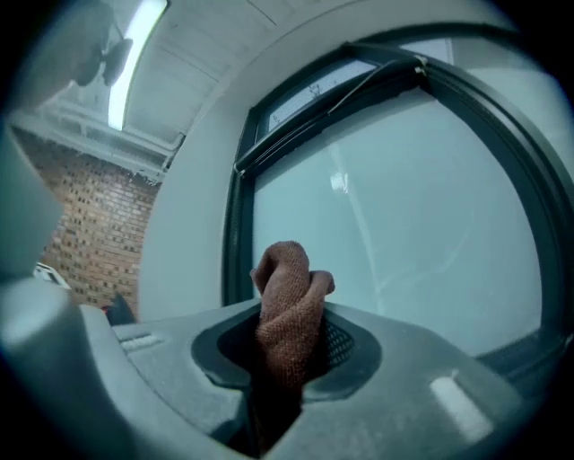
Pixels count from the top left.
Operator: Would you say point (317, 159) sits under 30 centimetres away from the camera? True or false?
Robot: false
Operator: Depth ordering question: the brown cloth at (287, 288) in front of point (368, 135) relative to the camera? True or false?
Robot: true
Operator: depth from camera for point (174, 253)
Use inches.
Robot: 15.0
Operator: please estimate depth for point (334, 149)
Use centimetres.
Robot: 39.6
